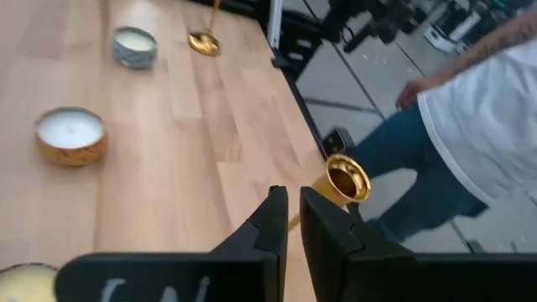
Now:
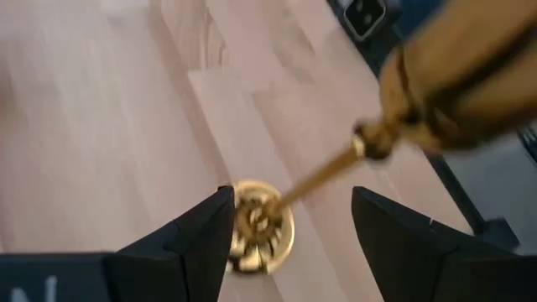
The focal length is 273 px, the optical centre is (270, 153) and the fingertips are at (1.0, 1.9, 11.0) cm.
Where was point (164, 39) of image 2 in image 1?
[207, 140]
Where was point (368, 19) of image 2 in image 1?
[335, 149]
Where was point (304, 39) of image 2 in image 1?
[294, 155]
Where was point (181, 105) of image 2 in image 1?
[210, 181]
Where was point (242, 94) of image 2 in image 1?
[247, 181]
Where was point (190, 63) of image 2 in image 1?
[220, 157]
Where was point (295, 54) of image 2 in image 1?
[286, 163]
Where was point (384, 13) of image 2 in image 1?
[345, 147]
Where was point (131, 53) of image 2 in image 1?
[186, 146]
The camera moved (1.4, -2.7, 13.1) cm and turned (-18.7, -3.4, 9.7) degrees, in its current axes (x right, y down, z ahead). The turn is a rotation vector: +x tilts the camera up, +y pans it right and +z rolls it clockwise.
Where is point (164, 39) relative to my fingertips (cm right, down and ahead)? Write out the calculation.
Match in image 1: (207, 140)
Lens distortion: small
With the camera's turn undone = (207, 140) rotated by (18.7, 3.4, -9.7) degrees = (211, 58)
Shift in x = 211 − 164 = 47 px
Pixels from centre = 211 − 270 = -59 px
Depth = (focal length × move right − pixels from centre × move ahead) ÷ shift = (273 × 1.4 − (-59) × 13.1) ÷ 47 = (382.2 − (-772.9)) ÷ 47 = 1155.1 ÷ 47 = 24.6 cm
Right of the camera ≈ -9.7 cm
Down from the camera ≈ -10.5 cm
Offset = (right, down, depth) − fingertips = (-9.7, -10.5, 24.6) − (1.0, 1.9, 11.0) = (-10.7, -12.4, 13.6) cm
Would the fingertips close on that exact spot? no
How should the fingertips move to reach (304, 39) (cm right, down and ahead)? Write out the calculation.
Match in image 1: (294, 155)
Lens distortion: small
With the camera's turn undone = (294, 155) rotated by (18.7, 3.4, -9.7) degrees = (304, 57)
Shift in y = 57 − 39 = 18 px
Pixels from centre = 57 − 153 = -96 px
Depth = (focal length × move down − pixels from centre × move ahead) ÷ shift = (273 × (-2.7) − (-96) × 13.1) ÷ 18 = (-737.1 − (-1257.6)) ÷ 18 = 520.5 ÷ 18 = 28.9 cm
Right of the camera = (x − centre x) × depth ÷ focal length = (304 − 270) × 28.9 ÷ 273 = 3.6 cm
Down from the camera = (y − centre y) × depth ÷ focal length = (39 − 153) × 28.9 ÷ 273 = -12.1 cm
Offset = (right, down, depth) − fingertips = (3.6, -12.1, 28.9) − (1.0, 1.9, 11.0) = (2.6, -14.0, 17.9) cm
Would the fingertips close on that exact spot? no
